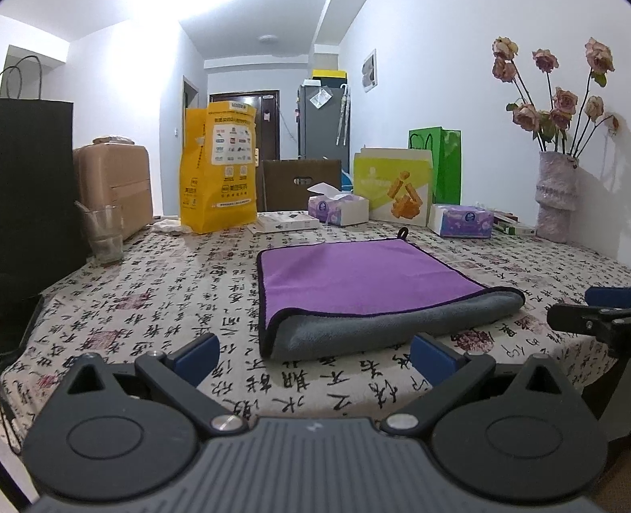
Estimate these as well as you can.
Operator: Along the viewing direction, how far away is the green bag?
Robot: 74.6 centimeters.
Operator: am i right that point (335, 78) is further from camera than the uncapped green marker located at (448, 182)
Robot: This image doesn't seem to have an uncapped green marker in it.
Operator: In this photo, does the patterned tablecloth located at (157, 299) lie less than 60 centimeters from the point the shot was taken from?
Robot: Yes.
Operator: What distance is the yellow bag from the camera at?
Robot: 63.6 centimeters.
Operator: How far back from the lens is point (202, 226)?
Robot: 66.3 centimeters.
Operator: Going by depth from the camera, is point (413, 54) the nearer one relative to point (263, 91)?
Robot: Yes.
